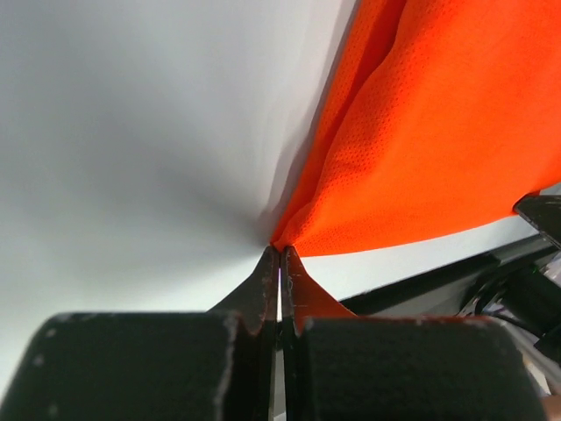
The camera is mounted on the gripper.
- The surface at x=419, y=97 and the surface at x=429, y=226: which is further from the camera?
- The surface at x=429, y=226.
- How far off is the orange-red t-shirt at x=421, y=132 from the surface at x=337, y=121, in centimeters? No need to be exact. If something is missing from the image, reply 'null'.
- About 4 cm.
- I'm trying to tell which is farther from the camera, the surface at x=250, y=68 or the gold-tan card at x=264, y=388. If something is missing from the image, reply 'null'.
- null
